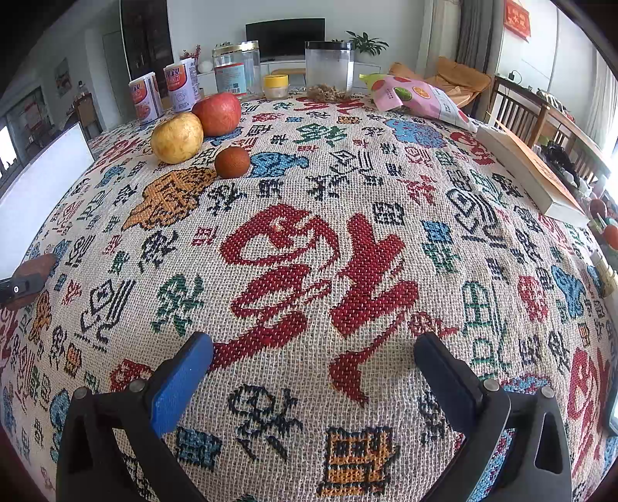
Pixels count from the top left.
[request] I want to know how far the shiny pink snack bag located at (421, 97) is from the camera.
A. 18.3 cm B. 27.8 cm
[reply] B
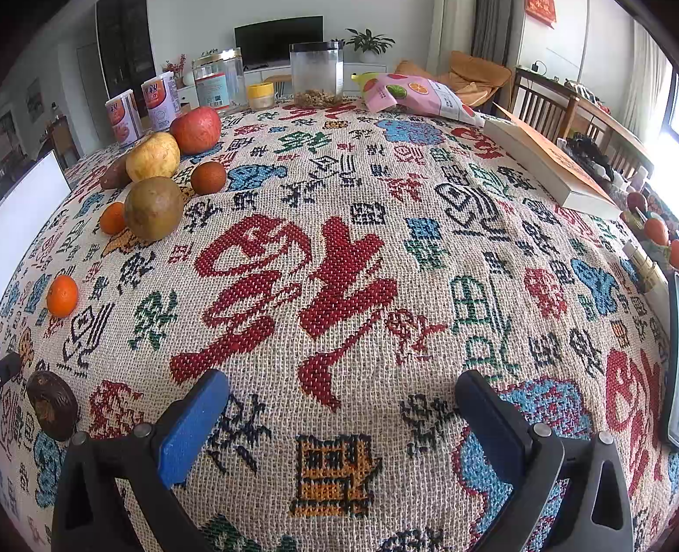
[request] I want to know how far the patterned tablecloth located at (337, 278) is from the camera.
A. 7.9 cm B. 14.2 cm
[reply] B
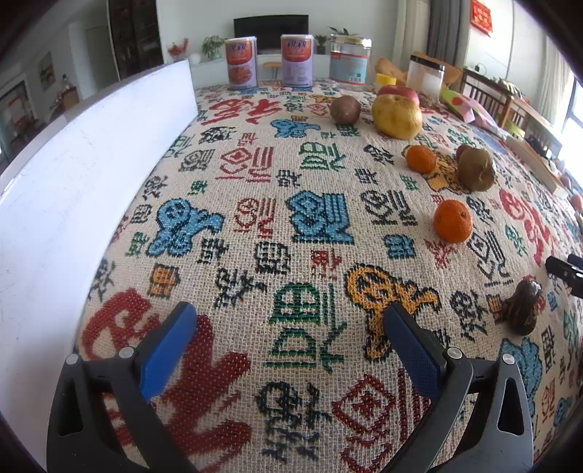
[request] I want to know how far the surface at (208, 422) is from the camera.
A. 3.9 cm B. 7.4 cm
[reply] B
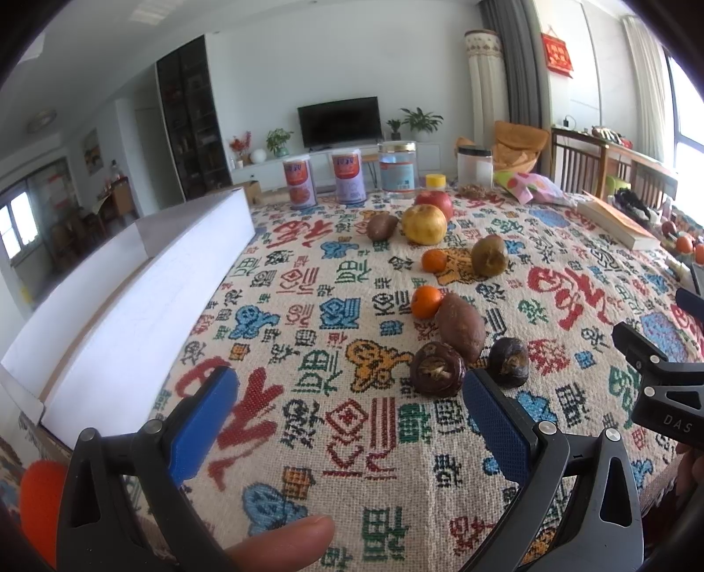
[request] I want to know how far the patterned tablecloth located at (307, 317) is from the camera.
A. 28.4 cm B. 49.5 cm
[reply] A
